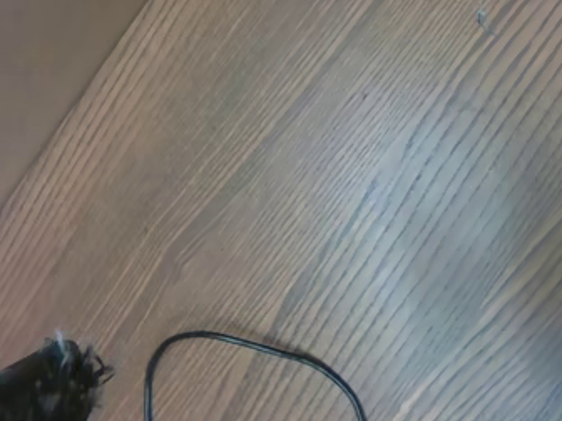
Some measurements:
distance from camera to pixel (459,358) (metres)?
0.384 metres or so.
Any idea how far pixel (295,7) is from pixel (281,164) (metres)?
That's roughly 0.129 metres.
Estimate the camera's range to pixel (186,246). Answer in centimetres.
It's roughly 46.4 centimetres from the lens.
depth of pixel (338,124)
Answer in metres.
0.421 metres or so.
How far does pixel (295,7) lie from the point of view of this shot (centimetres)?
Maybe 43.6 centimetres.
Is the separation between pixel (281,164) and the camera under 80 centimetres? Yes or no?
Yes
